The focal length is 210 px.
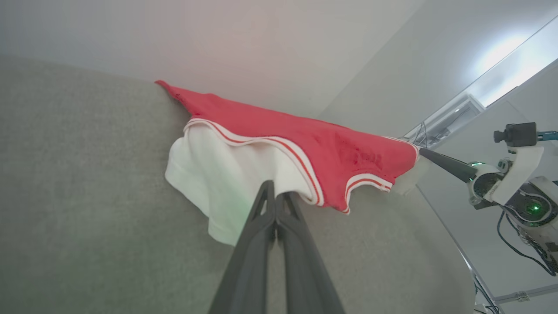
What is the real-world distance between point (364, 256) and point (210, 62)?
428 mm

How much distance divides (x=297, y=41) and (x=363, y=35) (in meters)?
0.198

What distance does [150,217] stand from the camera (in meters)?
0.170

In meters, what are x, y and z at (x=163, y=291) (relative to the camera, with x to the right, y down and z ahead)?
(-0.080, 0.098, 0.145)

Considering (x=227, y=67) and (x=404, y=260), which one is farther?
(x=227, y=67)

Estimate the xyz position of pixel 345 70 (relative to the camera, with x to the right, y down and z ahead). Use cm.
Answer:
(19.8, -23.7, 62.6)

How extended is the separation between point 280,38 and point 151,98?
30.4 cm

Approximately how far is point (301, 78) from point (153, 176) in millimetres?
474

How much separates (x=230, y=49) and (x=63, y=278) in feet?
1.344

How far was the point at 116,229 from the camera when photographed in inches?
6.01

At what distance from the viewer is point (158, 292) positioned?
143 mm

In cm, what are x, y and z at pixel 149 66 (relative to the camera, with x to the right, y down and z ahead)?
(-23.0, -15.1, 37.7)

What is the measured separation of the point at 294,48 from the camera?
48.8 centimetres

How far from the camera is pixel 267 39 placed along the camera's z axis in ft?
1.444

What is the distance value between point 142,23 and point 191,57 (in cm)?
9.3

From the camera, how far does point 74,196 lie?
0.152m

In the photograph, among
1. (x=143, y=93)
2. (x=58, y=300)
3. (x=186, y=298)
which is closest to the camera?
(x=58, y=300)

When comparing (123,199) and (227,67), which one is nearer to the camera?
(123,199)

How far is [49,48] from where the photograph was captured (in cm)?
29.2

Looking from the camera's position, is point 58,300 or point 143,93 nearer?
point 58,300

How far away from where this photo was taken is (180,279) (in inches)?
6.11

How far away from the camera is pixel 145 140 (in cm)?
21.4

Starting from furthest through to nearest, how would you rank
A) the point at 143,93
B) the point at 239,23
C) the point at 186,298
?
the point at 239,23, the point at 143,93, the point at 186,298
